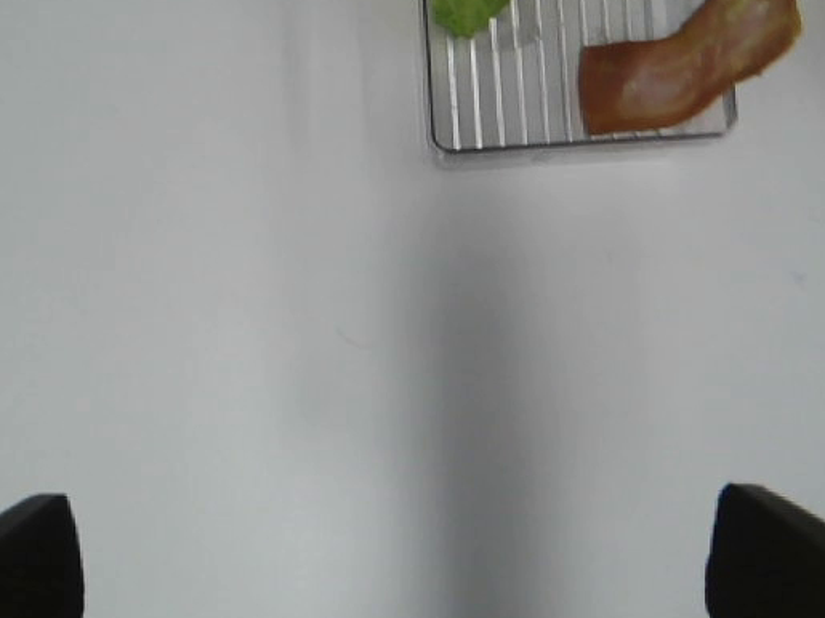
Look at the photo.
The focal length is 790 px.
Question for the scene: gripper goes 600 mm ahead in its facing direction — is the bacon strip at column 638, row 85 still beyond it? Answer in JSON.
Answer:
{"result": false}
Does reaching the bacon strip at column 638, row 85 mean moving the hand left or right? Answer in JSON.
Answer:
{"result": "right"}
